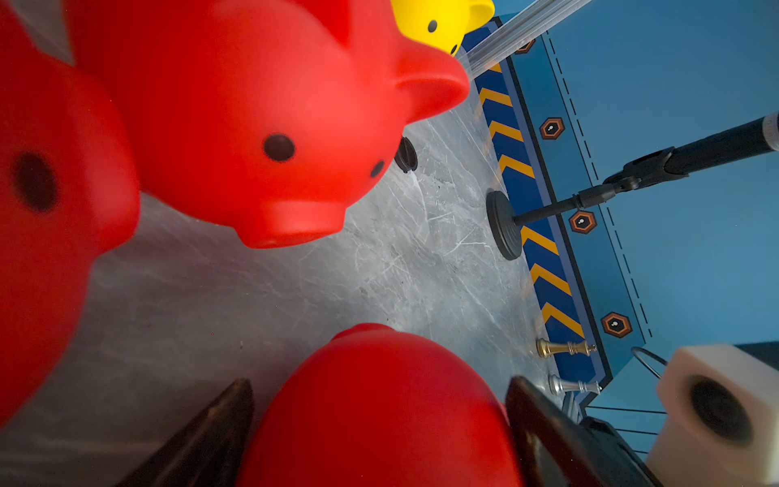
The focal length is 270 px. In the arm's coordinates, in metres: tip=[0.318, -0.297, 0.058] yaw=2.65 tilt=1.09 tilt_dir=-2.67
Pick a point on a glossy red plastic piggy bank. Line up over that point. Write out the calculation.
Glossy red plastic piggy bank: pixel (385, 413)
Going straight down, the gripper lands at: (381, 393)
Gap right in the image ~ -0.017 m
Gap up in the image ~ -0.001 m
Image right, in the arm's axes = (cos(yaw), sin(yaw)) = (cos(2.65), sin(2.65)) = (-0.882, 0.472)
Image up, in the arm's axes = (-sin(yaw), cos(yaw)) = (-0.472, -0.882)
Move = gap right * image right + gap up * image up = -0.017 * (-0.882, 0.472) + (-0.001) * (-0.472, -0.882) = (0.015, -0.007) m
New position = tip + move = (0.318, -0.297) + (0.015, -0.007) = (0.333, -0.304) m
Length of the move = sqrt(0.015**2 + (-0.007)**2) = 0.017 m
Lined up before moving (within 0.02 m)? 0.017 < 0.02, so yes
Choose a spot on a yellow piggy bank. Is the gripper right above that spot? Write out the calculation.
Yellow piggy bank: pixel (436, 22)
Going straight down, the gripper lands at: (381, 393)
Gap right in the image ~ 0.054 m
Gap up in the image ~ 0.226 m
Image right, in the arm's axes = (cos(yaw), sin(yaw)) = (cos(2.65), sin(2.65)) = (-0.882, 0.472)
Image up, in the arm's axes = (-sin(yaw), cos(yaw)) = (-0.472, -0.882)
Move = gap right * image right + gap up * image up = 0.054 * (-0.882, 0.472) + 0.226 * (-0.472, -0.882) = (-0.154, -0.174) m
New position = tip + move = (0.318, -0.297) + (-0.154, -0.174) = (0.164, -0.471) m
Length of the move = sqrt((-0.154)**2 + (-0.174)**2) = 0.232 m
Lined up (within 0.02 m)? 0.232 >= 0.02, so no
